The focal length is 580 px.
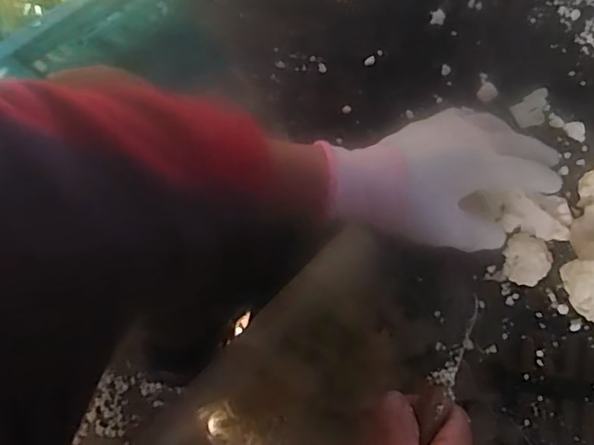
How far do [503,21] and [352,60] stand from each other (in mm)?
135

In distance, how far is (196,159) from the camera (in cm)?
34.7

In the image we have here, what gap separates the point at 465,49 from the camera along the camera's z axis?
0.472m

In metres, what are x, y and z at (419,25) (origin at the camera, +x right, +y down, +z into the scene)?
(0.106, -0.169, 0.481)

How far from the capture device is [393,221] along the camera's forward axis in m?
0.385

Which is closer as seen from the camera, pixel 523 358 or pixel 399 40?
pixel 523 358

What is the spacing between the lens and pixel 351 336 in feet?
2.408

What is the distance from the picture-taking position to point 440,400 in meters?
0.368

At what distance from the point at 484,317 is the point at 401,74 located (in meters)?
0.210

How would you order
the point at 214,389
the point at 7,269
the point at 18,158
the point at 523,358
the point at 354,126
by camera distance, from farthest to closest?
the point at 214,389 > the point at 354,126 > the point at 523,358 > the point at 7,269 > the point at 18,158

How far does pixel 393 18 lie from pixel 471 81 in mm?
88

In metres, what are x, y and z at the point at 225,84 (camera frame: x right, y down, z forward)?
(-0.058, -0.116, 0.492)

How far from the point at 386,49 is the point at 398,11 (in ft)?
0.124

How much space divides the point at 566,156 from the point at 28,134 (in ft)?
1.233

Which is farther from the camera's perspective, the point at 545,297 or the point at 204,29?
the point at 204,29

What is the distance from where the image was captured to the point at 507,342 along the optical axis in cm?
43.5

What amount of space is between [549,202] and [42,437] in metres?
0.397

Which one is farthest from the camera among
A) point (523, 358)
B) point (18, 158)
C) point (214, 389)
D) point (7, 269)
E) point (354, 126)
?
point (214, 389)

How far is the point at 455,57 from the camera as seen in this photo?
1.546 ft

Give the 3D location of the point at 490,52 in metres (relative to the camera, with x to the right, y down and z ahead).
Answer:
(0.163, -0.143, 0.468)

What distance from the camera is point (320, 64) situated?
19.18 inches

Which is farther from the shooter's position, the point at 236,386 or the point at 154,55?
the point at 236,386

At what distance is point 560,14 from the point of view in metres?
0.467
